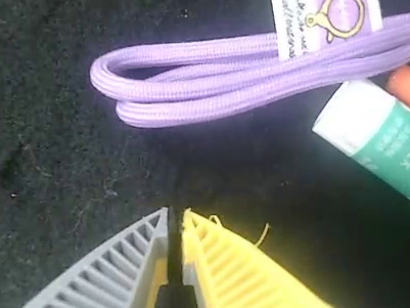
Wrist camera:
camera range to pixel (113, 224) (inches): 6
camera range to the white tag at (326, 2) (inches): 5
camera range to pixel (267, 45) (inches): 5
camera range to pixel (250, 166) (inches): 6
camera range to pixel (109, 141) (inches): 6
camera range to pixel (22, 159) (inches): 6
